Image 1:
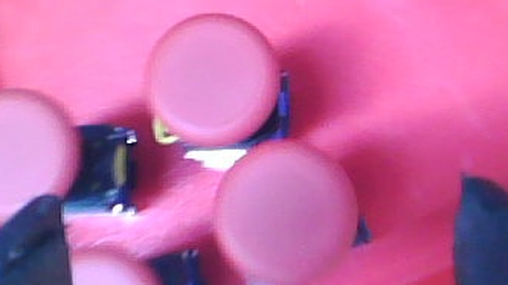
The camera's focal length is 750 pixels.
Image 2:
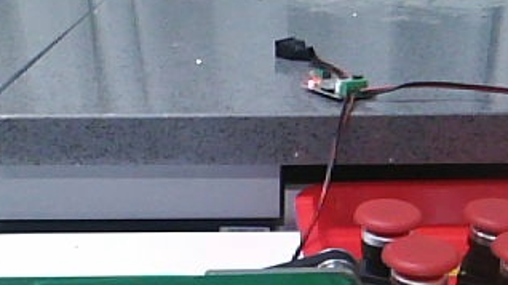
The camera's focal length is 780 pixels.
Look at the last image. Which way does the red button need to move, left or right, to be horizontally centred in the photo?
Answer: Left
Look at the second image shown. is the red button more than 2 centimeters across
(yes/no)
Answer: Yes
